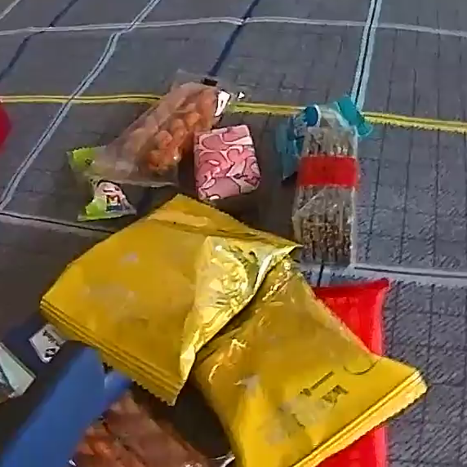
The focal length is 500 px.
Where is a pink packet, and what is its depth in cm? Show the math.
Pixel: (228, 171)
Edges: (195, 168), (256, 157)
Span in pixels = sqrt((256 - 195)**2 + (168 - 157)**2) = 62 px
True span ~ 3.2 cm
Depth = focal length * true span / span in pixels = 500 * 3.2 / 62 = 25.8 cm
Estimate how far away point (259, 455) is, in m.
0.15
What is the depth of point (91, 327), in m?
0.17
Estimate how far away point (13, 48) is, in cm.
40.8
